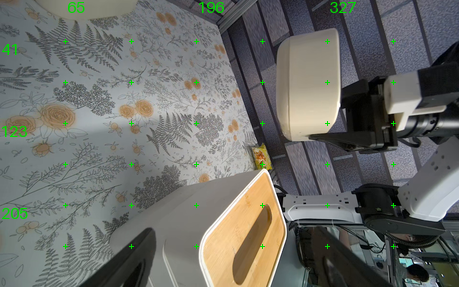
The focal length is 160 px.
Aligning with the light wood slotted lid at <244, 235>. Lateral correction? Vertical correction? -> Right 15mm / down 95mm
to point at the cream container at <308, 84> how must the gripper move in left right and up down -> Right 90mm / up 59mm
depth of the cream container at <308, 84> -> Roughly 190mm
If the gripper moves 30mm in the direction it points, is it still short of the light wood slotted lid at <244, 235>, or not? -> Yes
